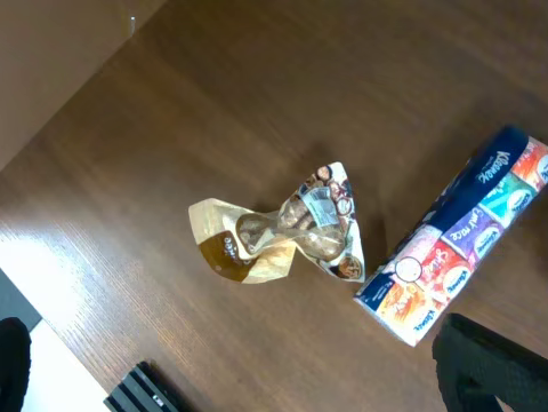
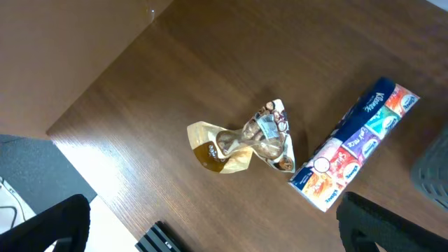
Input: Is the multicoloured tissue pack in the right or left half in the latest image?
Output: right
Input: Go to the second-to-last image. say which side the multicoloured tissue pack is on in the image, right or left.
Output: right
